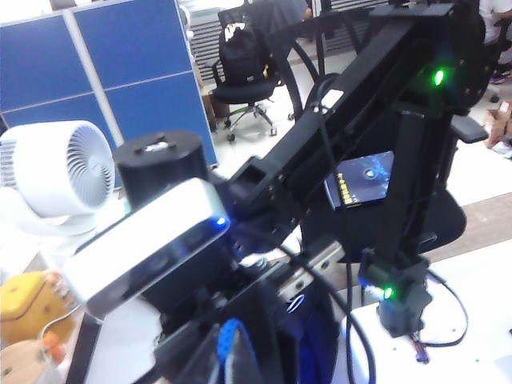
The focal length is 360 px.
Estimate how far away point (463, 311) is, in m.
0.553
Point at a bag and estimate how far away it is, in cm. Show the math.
Pixel: (242, 54)
Edges: (220, 58), (264, 50)
Apparent size = √((264 − 220)² + (58 − 50)²) = 45 px
Actual size ≈ 32.3 cm
Distance = focal length × actual size / apparent size = 360 × 32.3 / 45 = 258.4 cm
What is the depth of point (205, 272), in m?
0.213
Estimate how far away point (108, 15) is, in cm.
166.6
